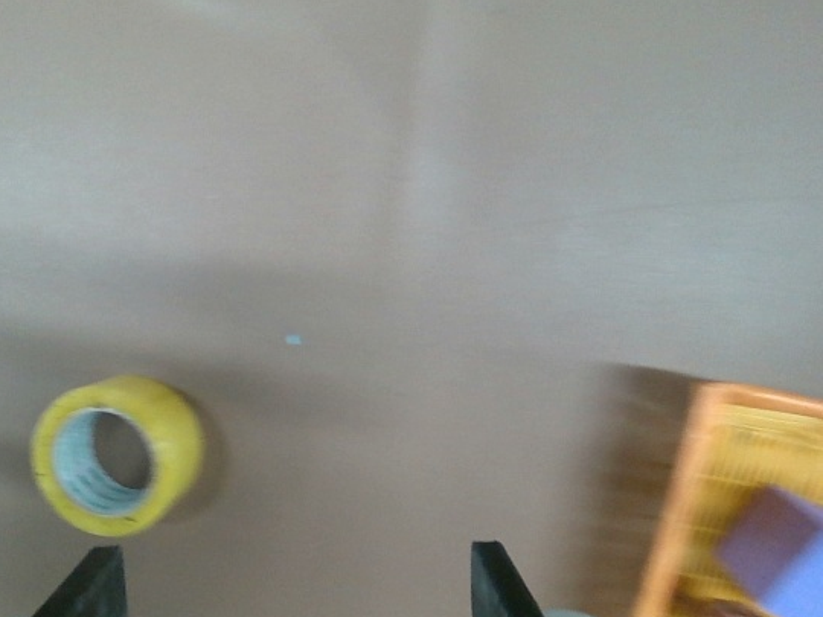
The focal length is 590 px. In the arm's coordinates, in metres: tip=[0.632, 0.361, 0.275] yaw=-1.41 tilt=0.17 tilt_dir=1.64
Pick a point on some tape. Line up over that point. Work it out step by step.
Tape: pixel (86, 495)
Going straight down, the gripper lands at: (383, 382)
Gap right in the picture ≈ -0.215 m
Gap up in the picture ≈ -0.081 m
Picture right, in the arm's axes = (cos(yaw), sin(yaw)) = (cos(-1.41), sin(-1.41)) = (0.160, -0.987)
Picture up, in the arm's axes = (-sin(yaw), cos(yaw)) = (0.987, 0.160)
Move = gap right × picture right + gap up × picture up = -0.215 × (0.160, -0.987) + (-0.081) × (0.987, 0.160) = (-0.114, 0.199) m
Goal = tip + move = (0.632, 0.361) + (-0.114, 0.199) = (0.518, 0.560) m
Length of the move = √((-0.114)² + 0.199²) = 0.229 m
Already lined up (within 0.02 m)? 0.229 ≥ 0.02, so no
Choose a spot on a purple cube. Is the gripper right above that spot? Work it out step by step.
Purple cube: pixel (770, 549)
Going straight down, the gripper lands at: (383, 382)
Gap right in the picture ≈ 0.238 m
Gap up in the picture ≈ -0.090 m
Picture right, in the arm's axes = (cos(yaw), sin(yaw)) = (cos(-1.41), sin(-1.41)) = (0.160, -0.987)
Picture up, in the arm's axes = (-sin(yaw), cos(yaw)) = (0.987, 0.160)
Move = gap right × picture right + gap up × picture up = 0.238 × (0.160, -0.987) + (-0.090) × (0.987, 0.160) = (-0.051, -0.249) m
Goal = tip + move = (0.632, 0.361) + (-0.051, -0.249) = (0.581, 0.112) m
Length of the move = √((-0.051)² + (-0.249)²) = 0.254 m
Lined up (within 0.02 m)? 0.254 ≥ 0.02, so no
